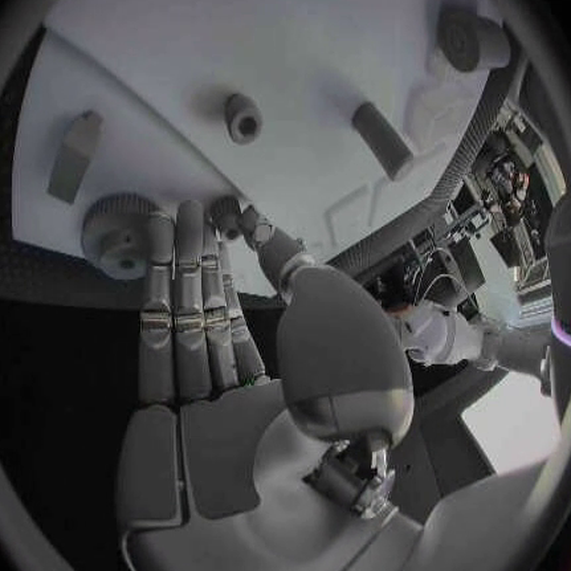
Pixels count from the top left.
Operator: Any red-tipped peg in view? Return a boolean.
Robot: false
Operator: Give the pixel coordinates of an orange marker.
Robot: no orange marker visible
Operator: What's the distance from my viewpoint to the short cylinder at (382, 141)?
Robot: ~70 mm
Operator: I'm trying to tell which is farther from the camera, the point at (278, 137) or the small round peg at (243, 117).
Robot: the point at (278, 137)
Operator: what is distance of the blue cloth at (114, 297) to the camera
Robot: blue cloth not visible
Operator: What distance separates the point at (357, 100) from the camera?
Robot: ~70 mm
